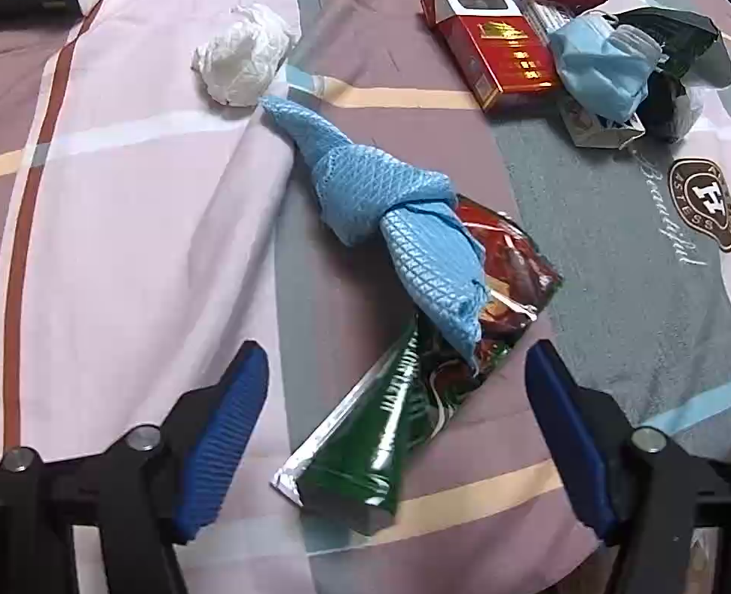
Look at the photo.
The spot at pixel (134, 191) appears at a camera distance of 193 millimetres.
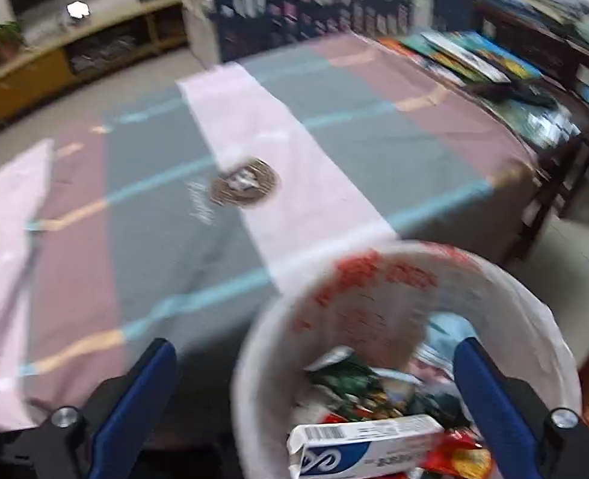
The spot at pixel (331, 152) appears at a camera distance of 459 millimetres.
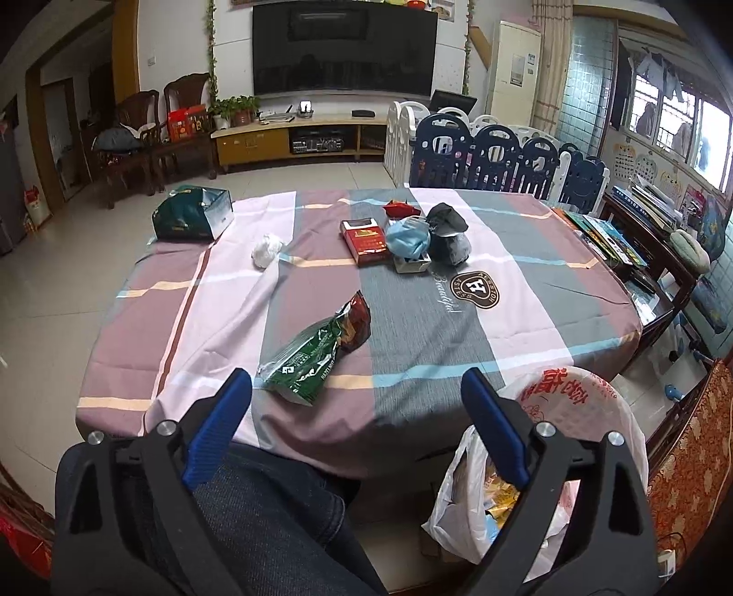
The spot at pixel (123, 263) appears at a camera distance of 1266 millimetres.
